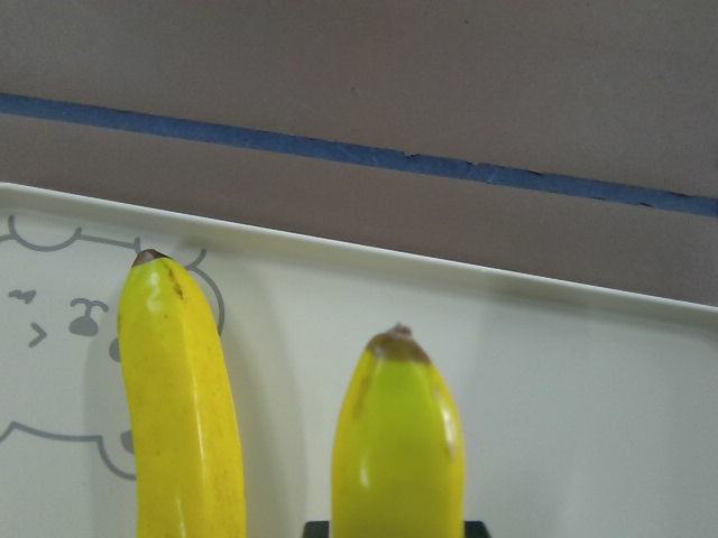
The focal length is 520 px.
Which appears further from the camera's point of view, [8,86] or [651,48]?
[651,48]

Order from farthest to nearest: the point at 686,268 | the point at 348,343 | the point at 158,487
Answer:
the point at 686,268 > the point at 348,343 > the point at 158,487

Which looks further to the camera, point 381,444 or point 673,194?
point 673,194

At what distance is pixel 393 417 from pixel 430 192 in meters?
0.136

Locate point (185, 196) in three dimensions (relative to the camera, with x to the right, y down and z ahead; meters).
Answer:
(-0.079, -0.034, 0.237)

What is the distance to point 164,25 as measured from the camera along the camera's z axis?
9.97 inches

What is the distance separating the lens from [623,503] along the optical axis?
22.4 centimetres

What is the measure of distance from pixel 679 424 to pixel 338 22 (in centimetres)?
24.8

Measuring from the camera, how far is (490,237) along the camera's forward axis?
245 millimetres

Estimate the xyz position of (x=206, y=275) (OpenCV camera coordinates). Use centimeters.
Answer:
(-6.7, 0.1, 23.0)

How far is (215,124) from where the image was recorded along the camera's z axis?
9.66 inches

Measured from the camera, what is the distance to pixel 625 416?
232 millimetres

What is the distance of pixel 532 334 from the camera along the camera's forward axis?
0.236m

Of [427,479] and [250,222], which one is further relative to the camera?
[250,222]

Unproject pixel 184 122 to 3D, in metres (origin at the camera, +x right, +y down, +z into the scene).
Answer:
(-0.082, -0.070, 0.244)

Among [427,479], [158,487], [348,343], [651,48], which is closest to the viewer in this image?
[427,479]

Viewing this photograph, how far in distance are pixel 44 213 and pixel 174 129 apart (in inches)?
2.66

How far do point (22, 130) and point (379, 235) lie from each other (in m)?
0.170

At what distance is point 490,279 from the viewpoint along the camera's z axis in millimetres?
235

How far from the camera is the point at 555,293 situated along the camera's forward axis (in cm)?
23.7

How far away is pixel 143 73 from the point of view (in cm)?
24.8

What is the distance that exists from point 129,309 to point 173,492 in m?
0.065

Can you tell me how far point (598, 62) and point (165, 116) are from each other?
8.59 inches
